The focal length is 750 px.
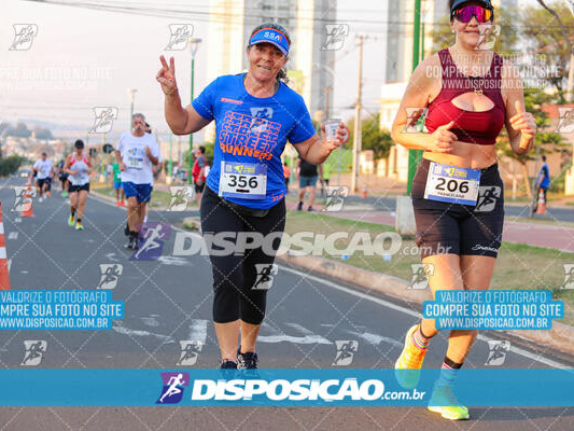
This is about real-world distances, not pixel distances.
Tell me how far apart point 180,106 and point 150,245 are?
835cm

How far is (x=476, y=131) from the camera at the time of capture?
3954mm

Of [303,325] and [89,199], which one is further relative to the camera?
[89,199]

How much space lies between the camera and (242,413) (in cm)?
395

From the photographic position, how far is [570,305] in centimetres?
687

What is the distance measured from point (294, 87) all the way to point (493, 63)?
1496mm

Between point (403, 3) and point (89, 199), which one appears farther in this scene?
point (403, 3)

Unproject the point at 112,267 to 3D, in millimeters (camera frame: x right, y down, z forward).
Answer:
(-2165, 648, 9244)

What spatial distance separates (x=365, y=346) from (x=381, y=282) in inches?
123

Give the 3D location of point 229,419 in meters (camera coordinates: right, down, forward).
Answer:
(-0.29, 1.05, 3.83)

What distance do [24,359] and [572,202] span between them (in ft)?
117

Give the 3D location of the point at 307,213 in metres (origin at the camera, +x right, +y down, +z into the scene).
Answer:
(0.49, -0.04, 17.93)

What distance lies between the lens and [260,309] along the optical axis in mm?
4303

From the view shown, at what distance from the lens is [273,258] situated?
14.0 feet

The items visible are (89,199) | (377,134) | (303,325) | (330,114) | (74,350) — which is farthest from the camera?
(377,134)

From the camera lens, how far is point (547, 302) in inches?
271

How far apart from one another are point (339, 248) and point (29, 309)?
662 cm

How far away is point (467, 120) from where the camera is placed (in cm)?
392

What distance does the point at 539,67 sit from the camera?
13.1m

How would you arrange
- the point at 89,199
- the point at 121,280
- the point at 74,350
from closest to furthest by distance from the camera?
the point at 74,350, the point at 121,280, the point at 89,199

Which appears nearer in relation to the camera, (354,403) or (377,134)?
(354,403)

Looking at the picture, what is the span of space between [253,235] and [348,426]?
112 centimetres

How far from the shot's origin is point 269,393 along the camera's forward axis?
429 centimetres
